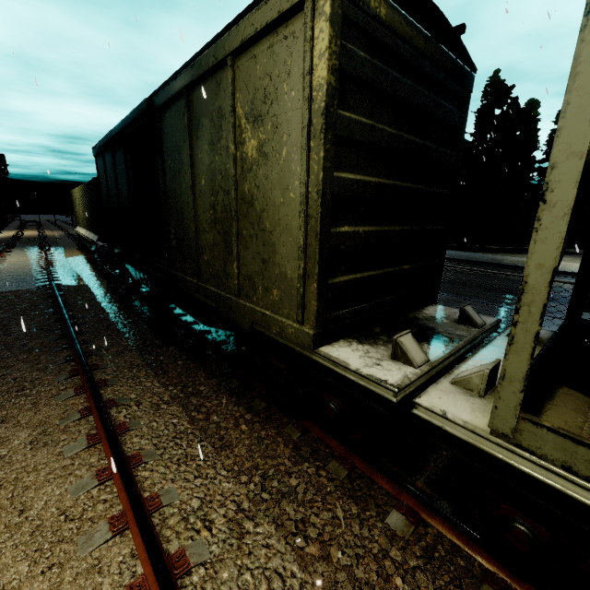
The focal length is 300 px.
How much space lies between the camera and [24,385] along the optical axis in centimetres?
493

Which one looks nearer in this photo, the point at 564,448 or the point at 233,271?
the point at 564,448

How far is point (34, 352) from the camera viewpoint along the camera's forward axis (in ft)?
19.9

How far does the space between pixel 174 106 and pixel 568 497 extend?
6.38 meters

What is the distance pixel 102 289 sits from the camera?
36.4 feet

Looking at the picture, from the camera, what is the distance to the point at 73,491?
10.1ft

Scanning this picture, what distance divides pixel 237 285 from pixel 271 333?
0.86 metres

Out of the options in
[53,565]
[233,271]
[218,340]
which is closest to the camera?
[53,565]

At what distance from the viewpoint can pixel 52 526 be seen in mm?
2756

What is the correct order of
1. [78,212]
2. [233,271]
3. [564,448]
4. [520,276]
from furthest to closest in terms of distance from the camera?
1. [78,212]
2. [520,276]
3. [233,271]
4. [564,448]

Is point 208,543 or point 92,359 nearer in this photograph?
point 208,543

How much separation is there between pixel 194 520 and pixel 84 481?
1.35m

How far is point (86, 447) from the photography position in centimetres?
364

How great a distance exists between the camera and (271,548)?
269 cm

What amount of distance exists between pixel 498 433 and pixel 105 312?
31.9ft

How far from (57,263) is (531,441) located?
2045 cm

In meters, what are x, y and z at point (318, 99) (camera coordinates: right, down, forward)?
(0.21, -1.71, 2.58)

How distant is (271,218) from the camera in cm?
337

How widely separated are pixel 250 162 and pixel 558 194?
2.93 m

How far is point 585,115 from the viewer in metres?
1.43

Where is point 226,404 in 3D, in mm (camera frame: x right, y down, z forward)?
(-1070, 1703, 4598)

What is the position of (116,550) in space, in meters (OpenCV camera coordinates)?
(-1.55, 2.22, 2.56)

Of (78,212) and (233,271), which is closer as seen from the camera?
(233,271)
